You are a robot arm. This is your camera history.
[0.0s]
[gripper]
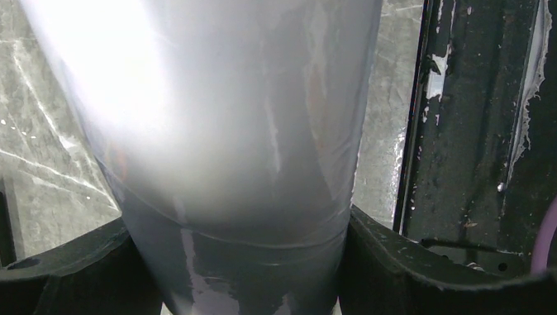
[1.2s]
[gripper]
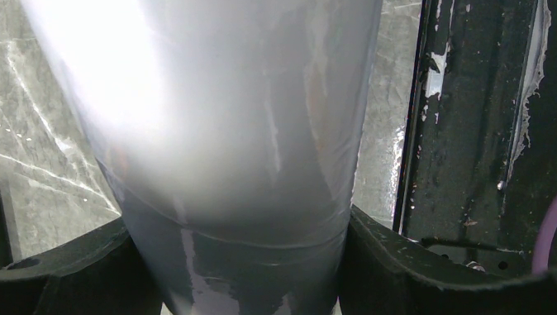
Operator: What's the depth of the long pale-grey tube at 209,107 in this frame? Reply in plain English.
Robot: It's about 5.7 cm away.
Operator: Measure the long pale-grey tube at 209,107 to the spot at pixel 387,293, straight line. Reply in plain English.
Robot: Best guess: 5.5 cm.
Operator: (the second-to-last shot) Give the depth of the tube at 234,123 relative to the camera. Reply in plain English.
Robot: Estimated at 5.9 cm.
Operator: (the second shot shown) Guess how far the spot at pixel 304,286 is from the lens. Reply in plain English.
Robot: 9.1 cm, roughly.
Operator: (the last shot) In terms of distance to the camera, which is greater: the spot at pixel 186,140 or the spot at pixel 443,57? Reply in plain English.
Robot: The spot at pixel 443,57 lies farther out.
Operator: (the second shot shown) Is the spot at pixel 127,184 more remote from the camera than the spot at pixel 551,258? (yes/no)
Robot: no
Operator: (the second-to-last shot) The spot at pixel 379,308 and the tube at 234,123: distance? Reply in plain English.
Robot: roughly 5.7 cm
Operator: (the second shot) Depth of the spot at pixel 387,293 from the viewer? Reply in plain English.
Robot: Depth: 7.8 cm.
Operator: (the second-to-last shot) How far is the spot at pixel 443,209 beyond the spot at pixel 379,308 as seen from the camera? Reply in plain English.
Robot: 17.7 cm behind.
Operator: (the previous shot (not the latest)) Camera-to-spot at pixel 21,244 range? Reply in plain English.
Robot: Estimated at 29.9 cm.
